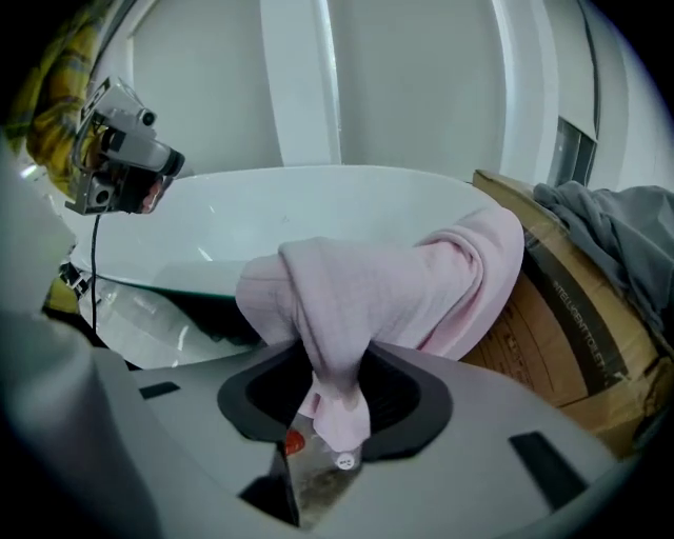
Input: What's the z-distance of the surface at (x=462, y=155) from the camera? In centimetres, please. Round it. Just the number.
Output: 52
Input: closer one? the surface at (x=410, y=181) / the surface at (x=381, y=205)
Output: surface at (x=410, y=181)
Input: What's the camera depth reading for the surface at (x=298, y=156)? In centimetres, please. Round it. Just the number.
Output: 54
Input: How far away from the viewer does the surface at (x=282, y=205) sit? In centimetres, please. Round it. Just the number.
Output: 61
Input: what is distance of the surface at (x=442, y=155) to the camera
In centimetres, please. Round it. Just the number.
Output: 55
